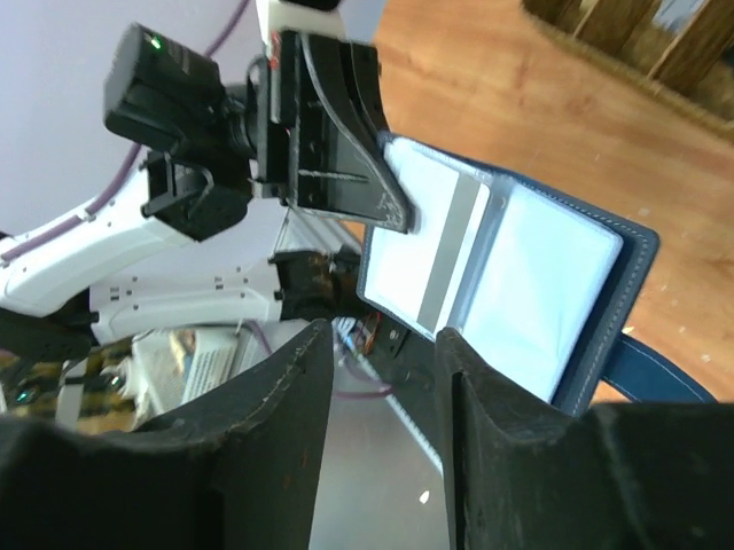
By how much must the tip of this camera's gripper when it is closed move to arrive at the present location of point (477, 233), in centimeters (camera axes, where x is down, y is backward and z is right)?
(-3.7, -7.7, 4.7)

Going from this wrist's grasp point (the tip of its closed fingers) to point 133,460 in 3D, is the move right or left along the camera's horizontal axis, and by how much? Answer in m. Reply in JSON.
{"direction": "left", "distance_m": 0.026}

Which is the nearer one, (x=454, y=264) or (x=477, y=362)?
(x=477, y=362)

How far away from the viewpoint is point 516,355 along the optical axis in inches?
8.55

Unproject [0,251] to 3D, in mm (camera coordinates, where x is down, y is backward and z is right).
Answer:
(-21, -450, -319)

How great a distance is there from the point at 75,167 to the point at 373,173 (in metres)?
0.628

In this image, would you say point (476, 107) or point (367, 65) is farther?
point (476, 107)

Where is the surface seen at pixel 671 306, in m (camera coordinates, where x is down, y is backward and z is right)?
(0.025, -0.370, 0.241)

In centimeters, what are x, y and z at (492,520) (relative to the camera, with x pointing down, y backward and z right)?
(3.2, -6.2, 1.6)

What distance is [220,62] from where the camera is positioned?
2.391ft

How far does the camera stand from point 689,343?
1.175ft

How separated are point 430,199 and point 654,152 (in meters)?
0.263

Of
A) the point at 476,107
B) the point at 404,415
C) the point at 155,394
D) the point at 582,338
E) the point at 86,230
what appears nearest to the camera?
the point at 582,338

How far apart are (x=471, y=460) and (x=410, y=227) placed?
0.623 feet

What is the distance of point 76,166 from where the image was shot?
72.3cm

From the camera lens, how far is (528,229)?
0.686 feet

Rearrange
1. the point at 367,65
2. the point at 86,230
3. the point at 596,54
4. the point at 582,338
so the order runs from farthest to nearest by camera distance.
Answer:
1. the point at 86,230
2. the point at 596,54
3. the point at 367,65
4. the point at 582,338

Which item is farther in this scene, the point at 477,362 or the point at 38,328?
the point at 38,328

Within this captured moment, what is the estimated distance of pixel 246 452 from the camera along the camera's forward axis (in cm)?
7.2

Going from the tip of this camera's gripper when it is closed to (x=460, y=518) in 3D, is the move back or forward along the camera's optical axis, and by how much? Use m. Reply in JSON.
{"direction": "back", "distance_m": 0.060}

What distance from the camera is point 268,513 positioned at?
8.3cm

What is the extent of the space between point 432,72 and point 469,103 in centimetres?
9.2

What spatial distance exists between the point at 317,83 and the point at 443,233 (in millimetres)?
108

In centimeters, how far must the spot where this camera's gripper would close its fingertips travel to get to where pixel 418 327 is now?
11.9

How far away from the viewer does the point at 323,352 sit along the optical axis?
0.137 metres

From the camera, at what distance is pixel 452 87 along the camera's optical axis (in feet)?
1.961

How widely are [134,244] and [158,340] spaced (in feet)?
2.758
